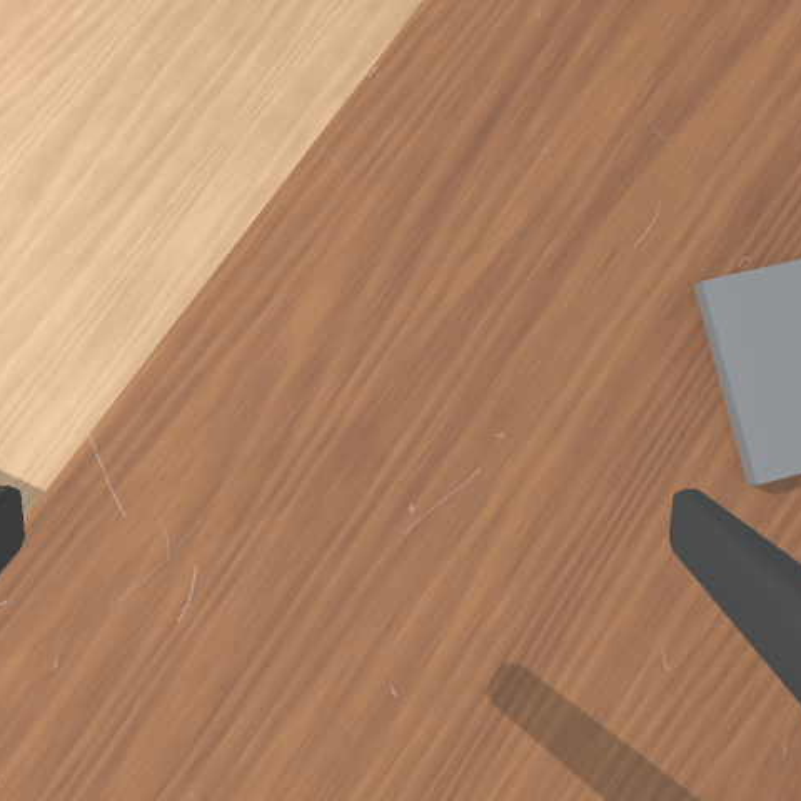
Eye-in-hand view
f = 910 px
The horizontal and vertical correction to target pixel 703,693 is 8.4 centimeters right and 7.1 centimeters down.
Relative to the gripper, pixel 790,413 is on the right.
In this image, the depth of pixel 703,693 is roughly 21.8 centimeters.
